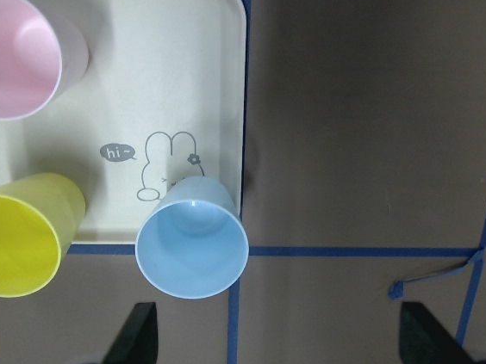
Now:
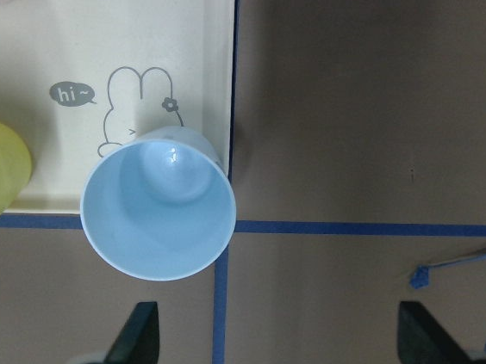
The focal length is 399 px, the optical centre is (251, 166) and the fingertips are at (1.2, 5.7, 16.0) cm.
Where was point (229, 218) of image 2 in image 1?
[243, 250]
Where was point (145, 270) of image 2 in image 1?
[180, 290]
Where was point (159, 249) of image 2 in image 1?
[190, 275]
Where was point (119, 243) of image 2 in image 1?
[160, 270]
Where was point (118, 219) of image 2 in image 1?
[159, 251]
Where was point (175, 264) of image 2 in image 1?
[202, 285]
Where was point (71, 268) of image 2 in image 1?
[115, 285]
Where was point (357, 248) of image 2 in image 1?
[344, 267]
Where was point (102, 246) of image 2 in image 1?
[150, 274]
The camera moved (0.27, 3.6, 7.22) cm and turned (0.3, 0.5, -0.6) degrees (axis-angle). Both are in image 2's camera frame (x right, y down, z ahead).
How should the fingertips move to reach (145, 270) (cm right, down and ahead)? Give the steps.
In image 1: (180, 290)
Lens distortion: small
Without the rotation = (180, 290) rotated by (-0.3, -0.5, 0.6) degrees = (175, 292)
Shift in x = 175 − 145 = 30 px
Pixels from centre = 175 − 251 = -76 px
Depth = (focal length × move right − pixels from centre × move ahead) ÷ shift = (399 × 0.27 − (-76) × 7.22) ÷ 30 = (107.73 − (-548.72)) ÷ 30 = 656.45 ÷ 30 = 21.9 cm
Right of the camera = (x − centre x) × depth ÷ focal length = (145 − 251) × 21.9 ÷ 399 = -5.8 cm
Down from the camera = (y − centre y) × depth ÷ focal length = (270 − 166) × 21.9 ÷ 399 = 5.7 cm
Offset = (right, down, depth) − fingertips = (-5.8, 5.7, 21.9) − (1.2, 5.7, 16.0) = (-7.0, 0.0, 5.9) cm
Would the fingertips close on that exact spot? no
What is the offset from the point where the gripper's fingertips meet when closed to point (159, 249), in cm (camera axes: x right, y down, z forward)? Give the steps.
In image 1: (190, 275)
Lens distortion: small
Without the rotation = (190, 275) rotated by (-0.3, -0.5, 0.6) degrees = (185, 277)
Shift in y = 277 − 249 = 28 px
Pixels from centre = 277 − 166 = 111 px
Depth = (focal length × move down − pixels from centre × move ahead) ÷ shift = (399 × 3.6 − 111 × 7.22) ÷ 28 = (1436.4 − 801.42) ÷ 28 = 634.98 ÷ 28 = 22.7 cm
Right of the camera = (x − centre x) × depth ÷ focal length = (159 − 251) × 22.7 ÷ 399 = -5.2 cm
Down from the camera = (y − centre y) × depth ÷ focal length = (249 − 166) × 22.7 ÷ 399 = 4.7 cm
Offset = (right, down, depth) − fingertips = (-5.2, 4.7, 22.7) − (1.2, 5.7, 16.0) = (-6.4, -1.0, 6.7) cm
Would the fingertips close on that exact spot? no
